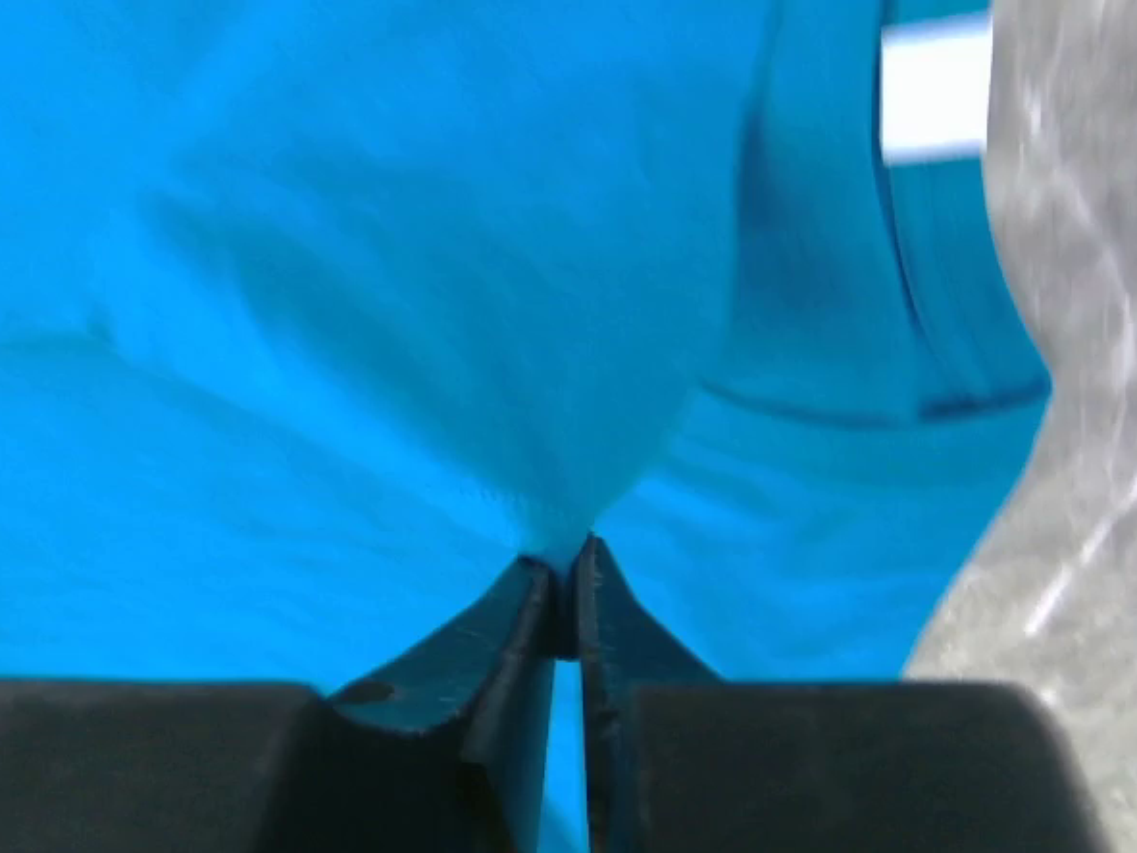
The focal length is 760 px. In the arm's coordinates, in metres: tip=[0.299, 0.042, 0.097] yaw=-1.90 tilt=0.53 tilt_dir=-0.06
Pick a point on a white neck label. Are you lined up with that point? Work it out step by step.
White neck label: at (935, 87)
Spot straight below the gripper: (624, 419)
Gap right in the image ~ 0.076 m
Gap up in the image ~ 0.088 m
Image right, in the arm's axes = (cos(yaw), sin(yaw)) = (cos(-1.90), sin(-1.90)) = (-0.323, -0.946)
Image up, in the arm's axes = (-sin(yaw), cos(yaw)) = (0.946, -0.323)
Move = gap right * image right + gap up * image up = 0.076 * (-0.323, -0.946) + 0.088 * (0.946, -0.323) = (0.059, -0.100) m
Target = tip + move = (0.299, 0.042) + (0.059, -0.100) = (0.358, -0.058) m
Length of the move = sqrt(0.059**2 + (-0.100)**2) = 0.116 m
Lined up (within 0.02 m)? 0.116 >= 0.02, so no
